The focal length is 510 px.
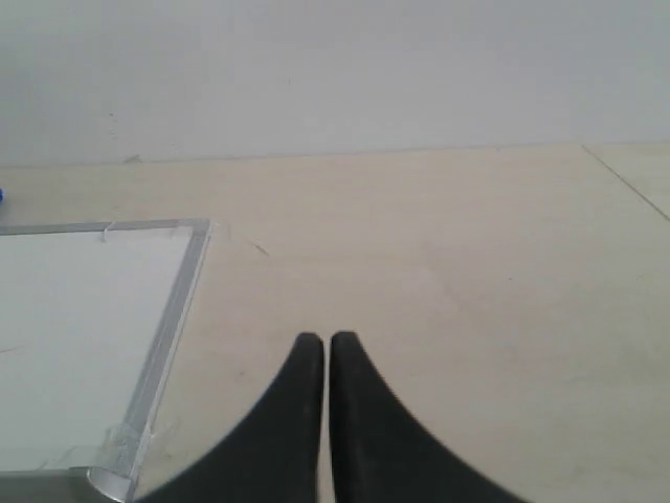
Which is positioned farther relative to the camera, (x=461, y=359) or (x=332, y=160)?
(x=332, y=160)

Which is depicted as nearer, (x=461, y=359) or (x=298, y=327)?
(x=461, y=359)

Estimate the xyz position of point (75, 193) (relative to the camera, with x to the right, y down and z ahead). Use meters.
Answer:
(-0.300, -0.043, 0.605)

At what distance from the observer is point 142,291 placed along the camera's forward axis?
44.2 cm

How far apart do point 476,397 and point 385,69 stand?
416 mm

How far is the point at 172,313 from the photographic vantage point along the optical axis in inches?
16.38

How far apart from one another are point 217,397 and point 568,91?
21.75 inches

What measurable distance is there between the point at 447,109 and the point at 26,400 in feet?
1.747

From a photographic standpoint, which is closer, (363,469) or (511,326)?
(363,469)

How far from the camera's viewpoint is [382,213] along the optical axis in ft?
1.794

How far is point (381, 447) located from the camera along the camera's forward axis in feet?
0.235

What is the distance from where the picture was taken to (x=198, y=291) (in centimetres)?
44.2

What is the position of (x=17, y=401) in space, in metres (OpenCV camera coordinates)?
(-0.210, 0.114, 0.346)

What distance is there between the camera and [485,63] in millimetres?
622

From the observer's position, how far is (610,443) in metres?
0.306

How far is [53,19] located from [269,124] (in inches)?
10.36

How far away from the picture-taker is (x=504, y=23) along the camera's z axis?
0.598 m

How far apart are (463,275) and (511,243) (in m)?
0.073

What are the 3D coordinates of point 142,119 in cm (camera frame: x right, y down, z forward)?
(-23.8, -13.7, 64.7)

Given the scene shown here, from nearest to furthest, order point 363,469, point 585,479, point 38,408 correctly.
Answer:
point 363,469
point 585,479
point 38,408

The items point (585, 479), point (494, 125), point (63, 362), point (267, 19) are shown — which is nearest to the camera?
point (585, 479)

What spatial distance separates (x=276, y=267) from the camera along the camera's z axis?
0.468 meters
